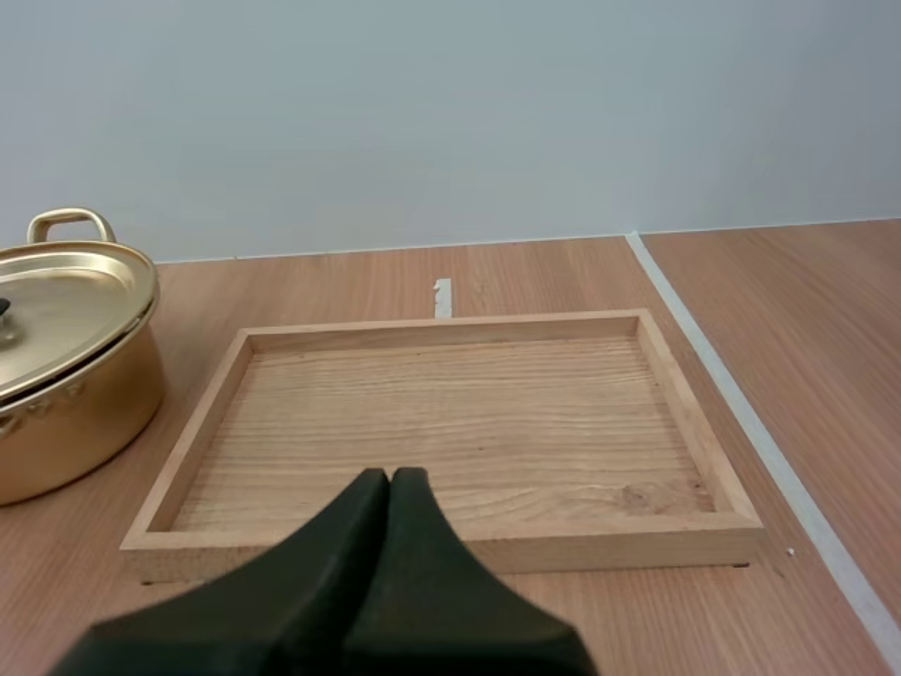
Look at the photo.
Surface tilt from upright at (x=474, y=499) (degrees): 89°
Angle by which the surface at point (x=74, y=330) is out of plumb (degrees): 84°
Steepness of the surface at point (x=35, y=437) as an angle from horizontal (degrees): 81°
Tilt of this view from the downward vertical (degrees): 54°
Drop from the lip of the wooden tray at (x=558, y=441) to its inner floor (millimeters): 16 millimeters
